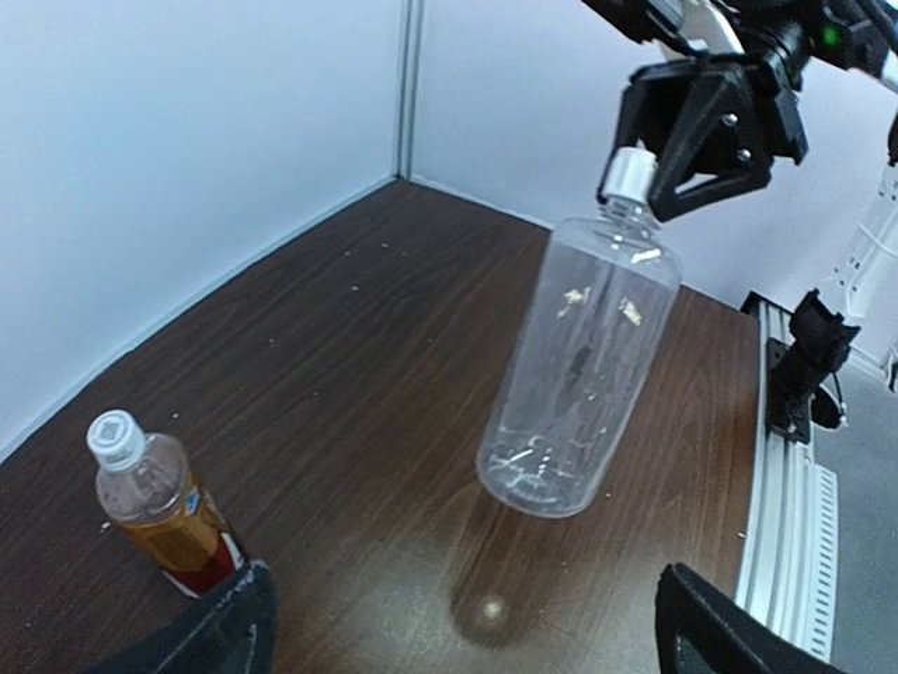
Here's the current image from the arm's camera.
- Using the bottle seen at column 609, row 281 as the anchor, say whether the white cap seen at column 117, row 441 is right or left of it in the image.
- left
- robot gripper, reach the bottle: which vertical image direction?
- up
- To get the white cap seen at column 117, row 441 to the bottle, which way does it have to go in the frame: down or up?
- up
